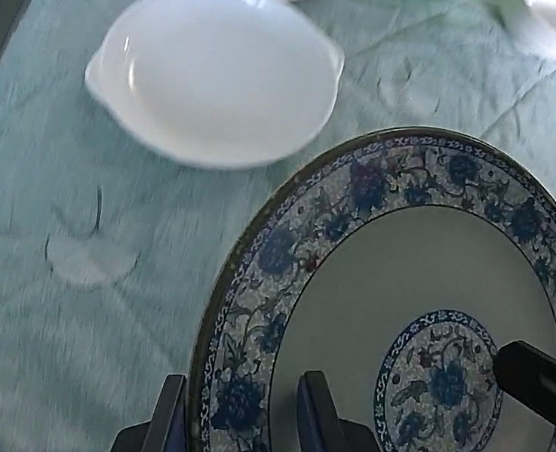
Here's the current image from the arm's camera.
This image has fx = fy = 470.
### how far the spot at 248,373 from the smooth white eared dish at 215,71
22.2 cm

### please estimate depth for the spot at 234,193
26.6 cm

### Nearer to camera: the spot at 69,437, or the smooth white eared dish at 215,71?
the spot at 69,437

